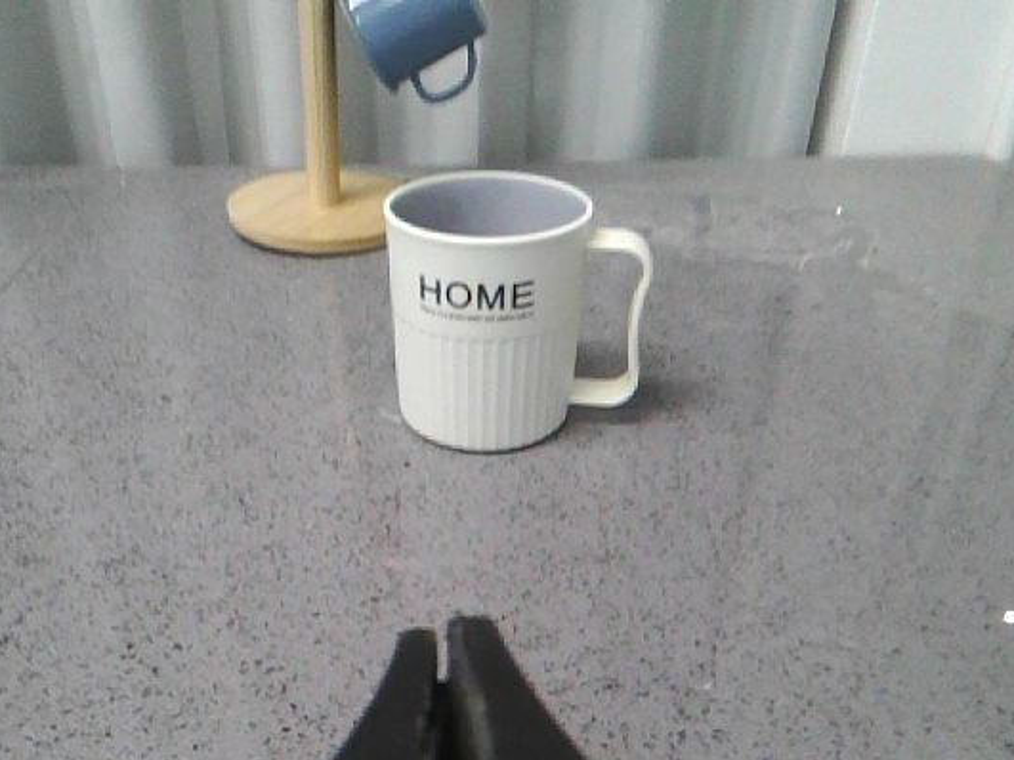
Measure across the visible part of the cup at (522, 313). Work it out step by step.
Physical span ≈ 11.9 cm
Endpoints: (513, 172), (532, 443)
Apparent span = √((532 − 513)² + (443 − 172)²) = 272 px
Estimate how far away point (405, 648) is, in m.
0.10
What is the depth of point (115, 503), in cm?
37.3
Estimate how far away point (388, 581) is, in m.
0.34
